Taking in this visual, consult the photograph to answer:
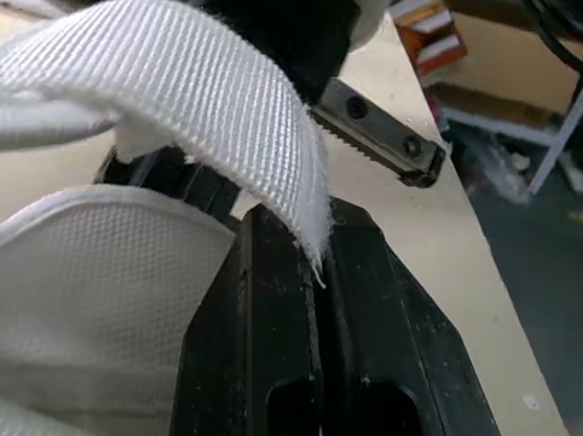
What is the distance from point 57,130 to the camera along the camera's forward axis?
0.064m

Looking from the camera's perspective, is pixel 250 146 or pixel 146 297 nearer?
pixel 250 146

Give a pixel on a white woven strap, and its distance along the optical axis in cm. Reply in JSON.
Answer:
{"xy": [176, 63], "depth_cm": 6.8}

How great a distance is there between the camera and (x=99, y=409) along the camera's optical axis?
0.099 m

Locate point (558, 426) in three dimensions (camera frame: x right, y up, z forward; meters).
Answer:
(0.082, -0.064, 0.186)

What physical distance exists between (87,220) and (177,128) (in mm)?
47

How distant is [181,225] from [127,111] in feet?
0.144

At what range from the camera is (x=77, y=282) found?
100 mm

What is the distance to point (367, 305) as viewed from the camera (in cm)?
6.6

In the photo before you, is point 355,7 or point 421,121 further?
point 421,121

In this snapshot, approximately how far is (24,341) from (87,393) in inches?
0.57

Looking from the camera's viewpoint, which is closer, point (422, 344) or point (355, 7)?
point (422, 344)

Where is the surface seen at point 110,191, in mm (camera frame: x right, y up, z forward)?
(-34, 5, 103)

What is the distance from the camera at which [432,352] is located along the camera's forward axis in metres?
0.065

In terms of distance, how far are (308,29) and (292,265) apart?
0.245ft

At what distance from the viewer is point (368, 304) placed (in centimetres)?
6.7

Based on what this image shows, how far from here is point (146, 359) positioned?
101 mm

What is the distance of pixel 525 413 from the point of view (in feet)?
0.605
